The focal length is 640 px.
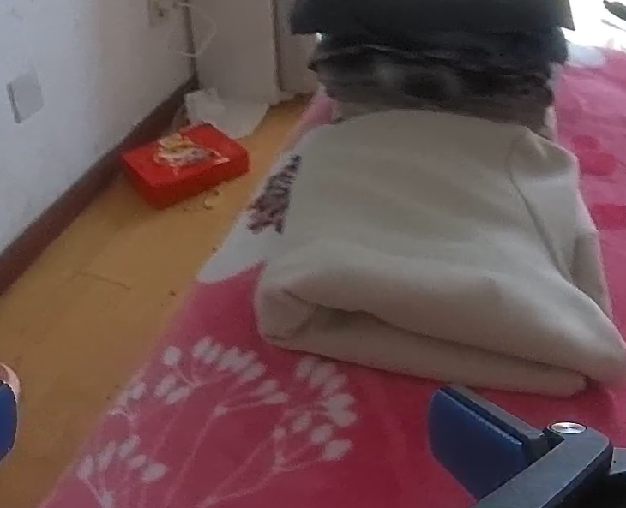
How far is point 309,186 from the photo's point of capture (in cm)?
49.8

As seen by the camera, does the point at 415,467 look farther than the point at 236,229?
No

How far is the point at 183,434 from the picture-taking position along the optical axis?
38.5 centimetres

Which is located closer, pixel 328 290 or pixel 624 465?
pixel 624 465

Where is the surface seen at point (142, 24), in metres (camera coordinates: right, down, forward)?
(-0.397, -0.551, 1.438)

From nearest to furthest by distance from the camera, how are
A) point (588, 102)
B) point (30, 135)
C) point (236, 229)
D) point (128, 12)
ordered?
point (236, 229)
point (588, 102)
point (30, 135)
point (128, 12)

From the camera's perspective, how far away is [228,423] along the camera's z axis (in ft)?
1.272

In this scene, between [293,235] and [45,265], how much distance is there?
95.7cm

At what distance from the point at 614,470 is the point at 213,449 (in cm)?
31.3

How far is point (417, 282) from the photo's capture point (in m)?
0.390

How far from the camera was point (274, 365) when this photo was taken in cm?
42.2

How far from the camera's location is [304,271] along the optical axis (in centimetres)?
40.1

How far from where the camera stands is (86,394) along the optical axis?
1010 mm

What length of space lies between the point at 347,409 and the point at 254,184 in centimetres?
108.4

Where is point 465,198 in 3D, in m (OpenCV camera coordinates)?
(0.114, -0.041, 0.472)

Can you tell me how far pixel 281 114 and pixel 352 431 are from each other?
141.0cm

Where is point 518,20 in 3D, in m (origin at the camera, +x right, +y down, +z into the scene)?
(0.191, -0.208, 0.540)

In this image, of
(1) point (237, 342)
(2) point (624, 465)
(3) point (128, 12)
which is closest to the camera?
(2) point (624, 465)

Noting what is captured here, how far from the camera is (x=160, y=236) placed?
4.326ft

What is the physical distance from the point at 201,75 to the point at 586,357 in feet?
4.960

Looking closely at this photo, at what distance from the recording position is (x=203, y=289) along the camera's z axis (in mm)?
504

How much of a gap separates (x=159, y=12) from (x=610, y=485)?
159.1cm

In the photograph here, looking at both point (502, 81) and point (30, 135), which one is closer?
point (502, 81)
